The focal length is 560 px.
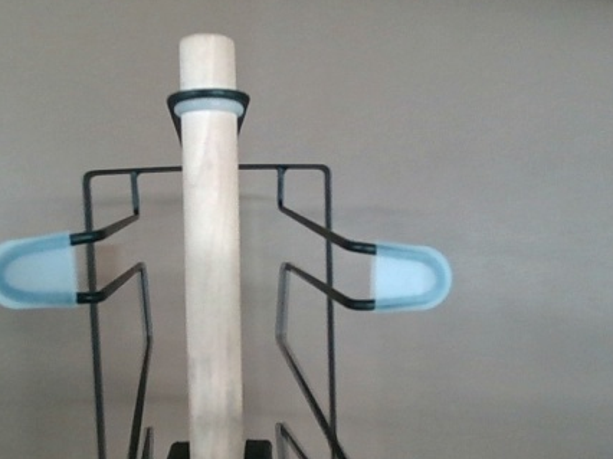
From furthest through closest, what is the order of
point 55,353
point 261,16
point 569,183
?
point 569,183, point 261,16, point 55,353

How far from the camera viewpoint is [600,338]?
0.441 m

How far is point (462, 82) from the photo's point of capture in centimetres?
43.8

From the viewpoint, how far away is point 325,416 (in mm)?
407

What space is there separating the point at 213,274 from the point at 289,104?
11.64 inches

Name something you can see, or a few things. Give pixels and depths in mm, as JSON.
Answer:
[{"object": "handle", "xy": [210, 285], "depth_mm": 140}]

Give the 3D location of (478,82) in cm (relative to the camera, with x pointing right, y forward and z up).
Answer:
(12.9, 44.0, 11.0)

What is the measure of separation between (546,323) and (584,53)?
0.684 feet

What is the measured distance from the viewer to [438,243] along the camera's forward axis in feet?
1.403

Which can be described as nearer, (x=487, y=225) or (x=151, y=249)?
(x=151, y=249)

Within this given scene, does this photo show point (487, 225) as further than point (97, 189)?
Yes

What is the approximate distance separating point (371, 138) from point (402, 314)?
13.2 centimetres

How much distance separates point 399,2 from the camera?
1.425 feet

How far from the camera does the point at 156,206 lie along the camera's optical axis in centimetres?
39.8

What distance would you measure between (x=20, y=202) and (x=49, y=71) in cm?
9.7

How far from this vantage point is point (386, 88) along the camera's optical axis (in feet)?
1.407

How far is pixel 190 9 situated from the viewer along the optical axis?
0.411 meters

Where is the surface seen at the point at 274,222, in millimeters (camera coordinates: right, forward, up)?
(-24, 410, 5)
